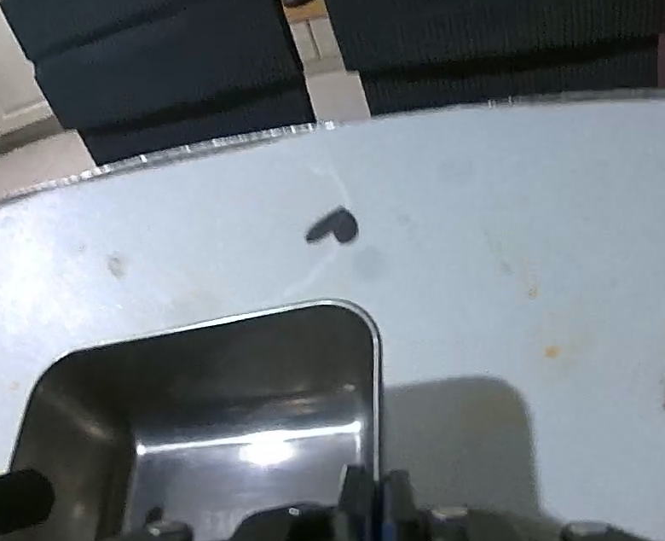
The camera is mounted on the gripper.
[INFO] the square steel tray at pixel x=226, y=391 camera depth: 7.7 in
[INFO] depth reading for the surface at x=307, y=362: 7.3 in
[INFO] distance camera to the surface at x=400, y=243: 12.4 in
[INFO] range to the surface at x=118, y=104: 32.7 in
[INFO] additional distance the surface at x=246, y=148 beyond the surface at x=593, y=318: 6.6 in
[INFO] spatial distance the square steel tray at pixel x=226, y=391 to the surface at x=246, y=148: 10.0 in
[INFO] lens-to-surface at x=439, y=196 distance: 13.0 in
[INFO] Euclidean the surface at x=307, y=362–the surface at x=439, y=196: 6.7 in
